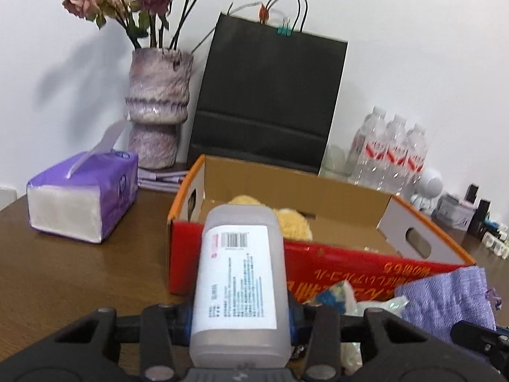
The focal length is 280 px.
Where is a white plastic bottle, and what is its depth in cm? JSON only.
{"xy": [240, 311], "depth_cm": 10.5}
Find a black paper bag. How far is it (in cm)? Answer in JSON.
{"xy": [269, 89], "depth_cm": 46.5}
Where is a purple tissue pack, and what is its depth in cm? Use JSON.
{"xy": [84, 204], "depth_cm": 24.7}
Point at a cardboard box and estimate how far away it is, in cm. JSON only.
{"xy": [372, 241], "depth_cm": 41.0}
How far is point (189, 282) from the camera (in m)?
0.220
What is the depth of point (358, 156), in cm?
58.2
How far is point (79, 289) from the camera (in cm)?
20.7
